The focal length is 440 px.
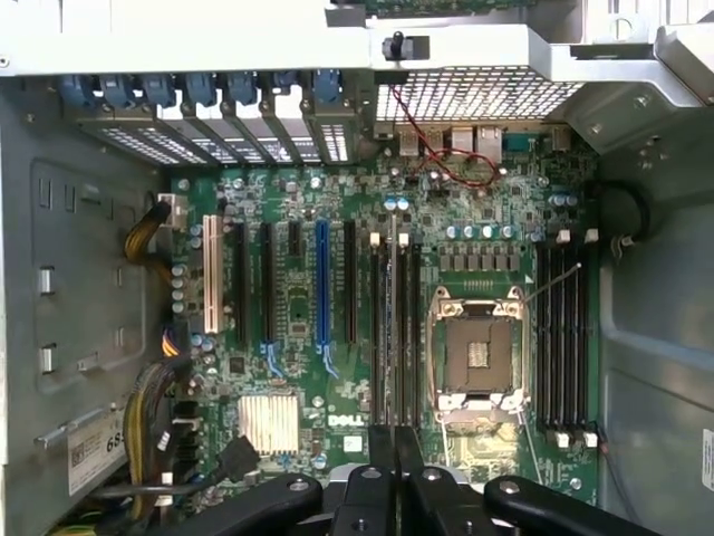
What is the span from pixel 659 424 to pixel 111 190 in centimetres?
36.3

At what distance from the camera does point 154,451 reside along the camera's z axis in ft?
0.858

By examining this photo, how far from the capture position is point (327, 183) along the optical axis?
1.090 feet

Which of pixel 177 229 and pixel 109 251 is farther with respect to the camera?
pixel 177 229

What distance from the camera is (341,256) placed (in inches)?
13.08

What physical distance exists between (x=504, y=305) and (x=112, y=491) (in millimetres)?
286

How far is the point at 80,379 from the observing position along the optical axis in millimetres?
238

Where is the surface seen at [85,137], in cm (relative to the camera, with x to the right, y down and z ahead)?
(-15.0, -7.5, 24.1)

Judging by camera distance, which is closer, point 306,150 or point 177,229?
point 306,150

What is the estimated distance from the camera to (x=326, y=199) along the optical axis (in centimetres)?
33.2

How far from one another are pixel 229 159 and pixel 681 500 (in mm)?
352

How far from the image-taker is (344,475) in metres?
0.103

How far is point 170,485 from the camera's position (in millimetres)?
264

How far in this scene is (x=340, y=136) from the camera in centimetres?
25.9

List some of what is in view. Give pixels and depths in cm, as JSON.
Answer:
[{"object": "ram", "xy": [393, 323], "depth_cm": 32.3}, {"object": "socket", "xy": [476, 355], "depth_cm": 33.1}]

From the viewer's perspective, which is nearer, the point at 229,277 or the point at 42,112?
the point at 42,112

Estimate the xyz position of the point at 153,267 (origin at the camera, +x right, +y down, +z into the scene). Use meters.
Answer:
(-0.147, -0.004, 0.317)

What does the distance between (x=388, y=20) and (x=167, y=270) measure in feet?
0.834
